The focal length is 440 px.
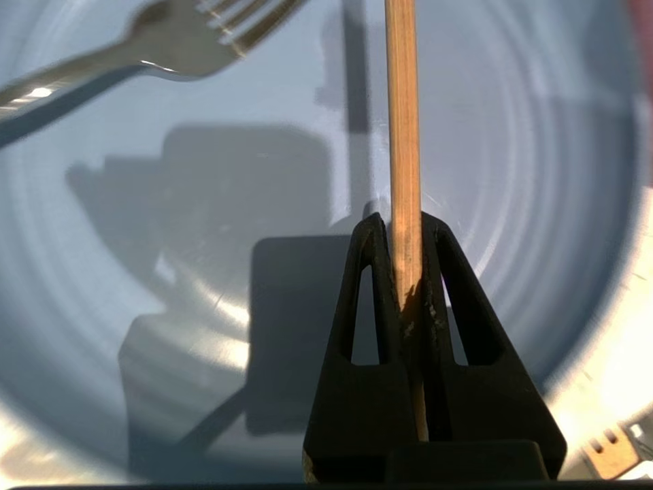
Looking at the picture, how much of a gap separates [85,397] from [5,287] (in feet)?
0.127

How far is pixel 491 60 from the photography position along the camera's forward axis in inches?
5.36

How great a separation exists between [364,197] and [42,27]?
0.105 meters

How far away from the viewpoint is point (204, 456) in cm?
13.5

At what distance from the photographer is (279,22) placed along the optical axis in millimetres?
141

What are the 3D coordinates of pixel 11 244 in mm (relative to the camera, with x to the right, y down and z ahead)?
(-91, 0, 134)

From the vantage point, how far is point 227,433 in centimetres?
14.0

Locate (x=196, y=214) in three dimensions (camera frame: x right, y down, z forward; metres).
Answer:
(-0.040, -0.009, 0.141)

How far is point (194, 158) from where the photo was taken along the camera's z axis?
0.459 ft

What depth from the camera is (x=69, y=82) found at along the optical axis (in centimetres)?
13.4

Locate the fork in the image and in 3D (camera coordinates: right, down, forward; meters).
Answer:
(101, 54), at (-0.067, -0.056, 0.135)

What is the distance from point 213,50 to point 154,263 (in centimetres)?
6.9

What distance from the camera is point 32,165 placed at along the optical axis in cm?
13.6

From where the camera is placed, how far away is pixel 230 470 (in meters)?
0.134

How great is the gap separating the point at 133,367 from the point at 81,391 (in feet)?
0.048
